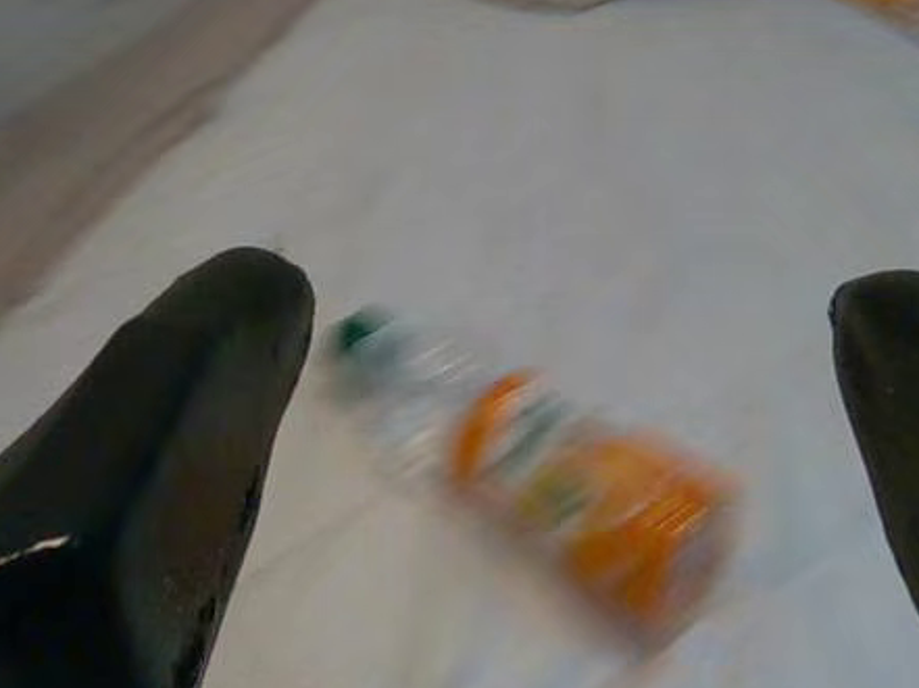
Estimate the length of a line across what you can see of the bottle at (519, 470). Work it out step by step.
Physical size ≈ 17.4 cm
Edge pixels: (357, 384), (715, 575)
Size in the image = √((715 - 357)² + (575 - 384)²) = 406 px
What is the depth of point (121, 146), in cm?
59.7
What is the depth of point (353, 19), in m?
0.88
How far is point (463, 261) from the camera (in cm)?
50.1
